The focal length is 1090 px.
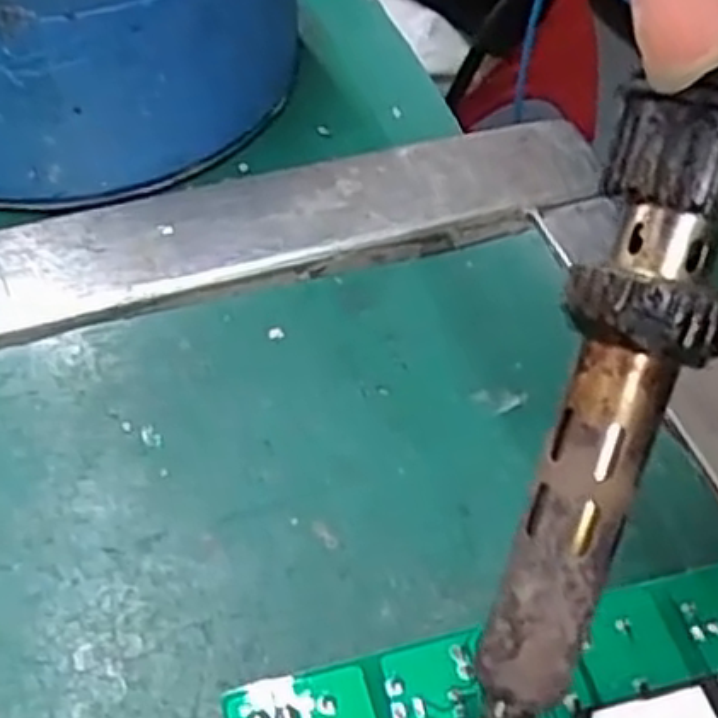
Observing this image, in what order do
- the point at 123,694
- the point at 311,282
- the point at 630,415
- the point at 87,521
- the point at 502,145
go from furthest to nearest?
the point at 502,145, the point at 311,282, the point at 87,521, the point at 123,694, the point at 630,415

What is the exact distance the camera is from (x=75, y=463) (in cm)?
21.4

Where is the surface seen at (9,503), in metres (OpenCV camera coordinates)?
(-0.067, 0.028, 0.208)

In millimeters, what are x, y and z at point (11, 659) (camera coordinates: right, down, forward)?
(-60, 52, 188)

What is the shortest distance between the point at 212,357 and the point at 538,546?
0.380 feet

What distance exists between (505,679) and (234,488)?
91mm

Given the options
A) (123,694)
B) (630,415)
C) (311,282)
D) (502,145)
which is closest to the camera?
(630,415)

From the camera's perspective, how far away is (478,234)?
0.254m

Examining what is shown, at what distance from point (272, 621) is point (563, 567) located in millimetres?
78

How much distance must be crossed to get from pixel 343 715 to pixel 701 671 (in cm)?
5.1

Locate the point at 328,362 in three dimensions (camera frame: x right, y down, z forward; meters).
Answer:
(-0.007, 0.001, 0.232)

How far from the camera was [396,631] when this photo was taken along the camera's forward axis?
0.194 meters

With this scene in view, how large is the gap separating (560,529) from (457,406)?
9.6 cm

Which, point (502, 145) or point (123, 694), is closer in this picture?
point (123, 694)

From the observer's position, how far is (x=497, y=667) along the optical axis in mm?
133

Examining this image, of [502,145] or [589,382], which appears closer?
[589,382]

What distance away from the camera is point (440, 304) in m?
0.243

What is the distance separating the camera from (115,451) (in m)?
0.217

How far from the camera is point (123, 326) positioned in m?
0.235

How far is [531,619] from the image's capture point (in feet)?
0.430

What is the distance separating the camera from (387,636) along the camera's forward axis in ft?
0.634

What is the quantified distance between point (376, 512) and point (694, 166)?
106 mm
